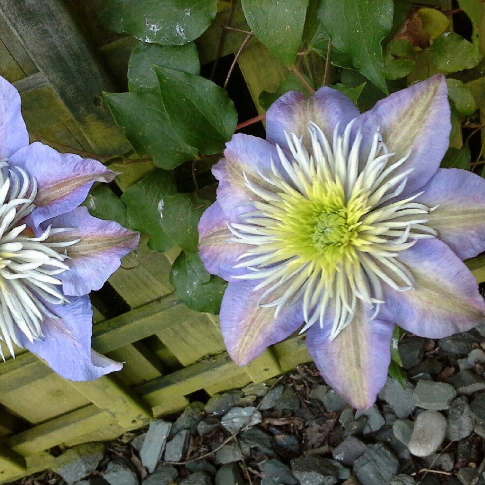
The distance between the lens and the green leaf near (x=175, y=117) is 33.8 cm.
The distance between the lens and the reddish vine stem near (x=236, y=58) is 35.5 cm.
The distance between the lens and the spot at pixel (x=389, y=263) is 28.7 cm.
